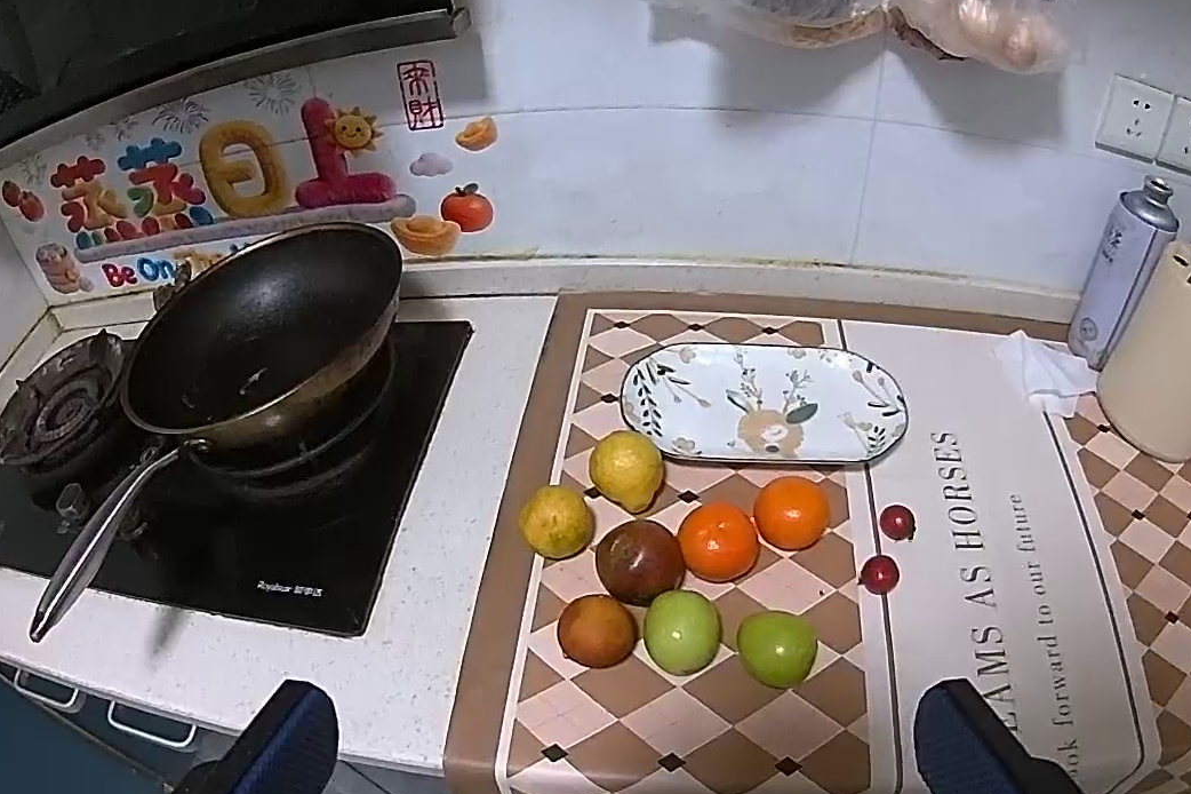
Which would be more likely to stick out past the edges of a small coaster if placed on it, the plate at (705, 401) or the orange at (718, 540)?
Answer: the plate
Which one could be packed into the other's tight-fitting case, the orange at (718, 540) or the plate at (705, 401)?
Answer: the orange
